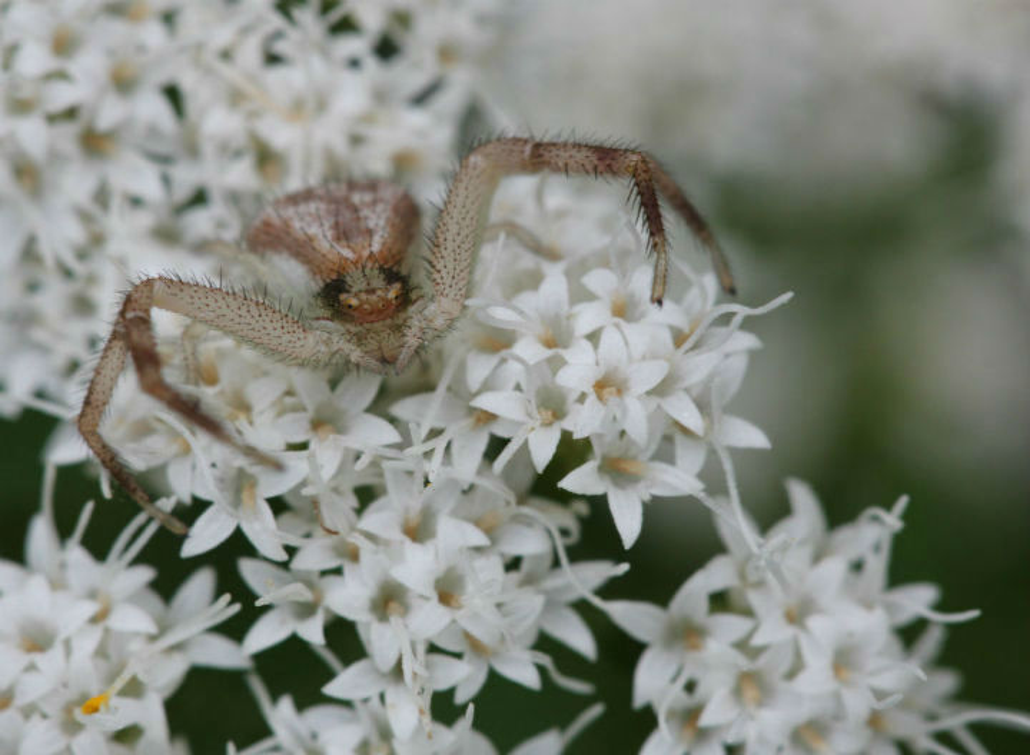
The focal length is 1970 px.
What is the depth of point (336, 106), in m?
0.074
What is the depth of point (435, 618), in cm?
5.9
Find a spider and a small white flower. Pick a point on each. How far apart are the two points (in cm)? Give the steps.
Spider: pixel (364, 280), depth ~ 6.3 cm
Small white flower: pixel (627, 482), depth ~ 6.1 cm
Difference across the image ~ 1.0 cm
Depth difference = 6.3 - 6.1 = 0.2 cm
Distance = sqrt(difference across the image**2 + depth difference**2) = sqrt(1.0**2 + 0.2**2) = 1.0 cm
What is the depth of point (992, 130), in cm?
8.6
